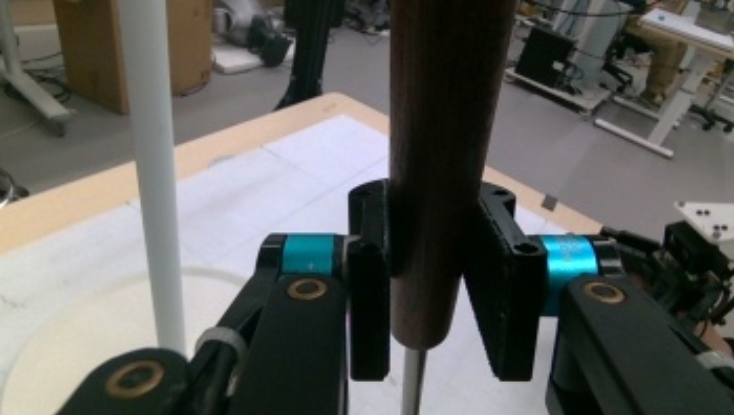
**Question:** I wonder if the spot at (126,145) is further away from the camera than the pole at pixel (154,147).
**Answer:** Yes

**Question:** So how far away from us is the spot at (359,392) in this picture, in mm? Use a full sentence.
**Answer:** Along the camera's viewing axis, the spot at (359,392) is 386 mm out.

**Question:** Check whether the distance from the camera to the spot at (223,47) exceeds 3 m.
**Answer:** No

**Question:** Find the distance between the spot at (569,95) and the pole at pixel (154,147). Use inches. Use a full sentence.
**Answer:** Going straight from the spot at (569,95) to the pole at pixel (154,147) covers 127.3 in.

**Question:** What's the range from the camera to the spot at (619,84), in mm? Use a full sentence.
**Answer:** The spot at (619,84) sits 3462 mm from the camera.

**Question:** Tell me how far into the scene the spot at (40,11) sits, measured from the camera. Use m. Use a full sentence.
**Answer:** In camera coordinates, the spot at (40,11) has a depth of 2.230 m.

